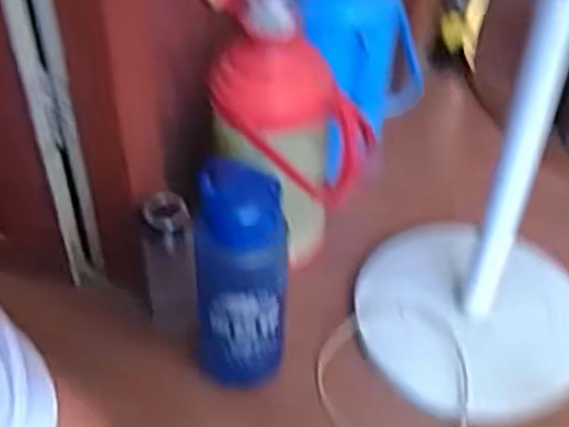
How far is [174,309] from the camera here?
102.6cm

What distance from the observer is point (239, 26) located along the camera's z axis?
36.96 inches

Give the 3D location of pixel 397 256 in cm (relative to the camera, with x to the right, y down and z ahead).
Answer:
(15.3, 6.1, 111.2)

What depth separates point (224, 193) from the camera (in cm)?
82.9

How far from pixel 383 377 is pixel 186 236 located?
0.299m

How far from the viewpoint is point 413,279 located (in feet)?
3.441

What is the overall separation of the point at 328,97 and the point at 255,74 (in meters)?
0.090

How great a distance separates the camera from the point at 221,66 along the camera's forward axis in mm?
923

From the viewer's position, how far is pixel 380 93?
112.5cm

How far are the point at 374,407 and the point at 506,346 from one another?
6.94 inches

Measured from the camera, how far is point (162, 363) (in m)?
1.038

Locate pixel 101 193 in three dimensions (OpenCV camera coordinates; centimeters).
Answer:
(-25.6, -2.7, 112.7)

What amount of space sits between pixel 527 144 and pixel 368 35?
0.305 metres

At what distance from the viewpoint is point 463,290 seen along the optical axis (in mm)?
1023

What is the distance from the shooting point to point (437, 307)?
3.327 feet

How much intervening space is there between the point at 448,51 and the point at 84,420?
1.197 m

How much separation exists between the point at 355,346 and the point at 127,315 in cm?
30.0

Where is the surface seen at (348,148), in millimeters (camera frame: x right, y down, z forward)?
(76, -76, 986)
